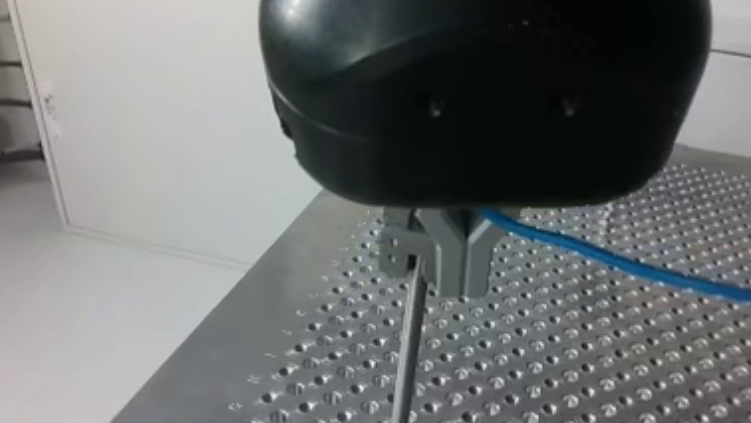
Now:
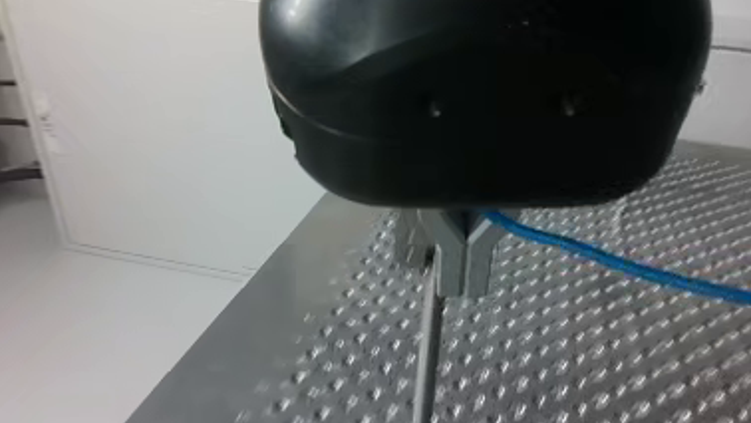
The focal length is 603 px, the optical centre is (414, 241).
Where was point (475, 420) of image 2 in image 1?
[452, 415]
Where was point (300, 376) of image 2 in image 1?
[290, 369]
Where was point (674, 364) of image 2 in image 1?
[645, 367]
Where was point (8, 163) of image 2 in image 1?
[12, 144]
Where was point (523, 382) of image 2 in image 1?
[500, 380]
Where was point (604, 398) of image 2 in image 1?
[574, 398]
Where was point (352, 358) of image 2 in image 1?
[340, 353]
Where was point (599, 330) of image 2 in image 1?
[576, 332]
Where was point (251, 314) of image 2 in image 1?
[244, 308]
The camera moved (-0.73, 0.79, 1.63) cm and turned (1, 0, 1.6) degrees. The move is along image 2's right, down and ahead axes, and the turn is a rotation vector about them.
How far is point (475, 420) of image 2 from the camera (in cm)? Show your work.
Same point in image 1: (452, 415)
Lens distortion: small
Without the rotation = (452, 415) rotated by (-1, 0, -1.6) degrees = (457, 425)
Disparity in x = 457 - 475 = -18 px
Pixels from centre = 457 - 414 = 43 px
Depth = (focal length × move right - pixels from centre × move ahead) / disparity = (603 × (-0.73) - 43 × 1.63) / (-18) = (-440.19 - 70.09) / (-18) = -510.28 / (-18) = 28.3 cm
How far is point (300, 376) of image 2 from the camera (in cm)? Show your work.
Same point in image 1: (290, 369)
Lens distortion: small
Without the rotation = (290, 369) rotated by (-1, 0, -1.6) degrees = (293, 383)
Disparity in x = 293 - 300 = -7 px, too small to triangulate
Depth by eye ≈ 31.0 cm
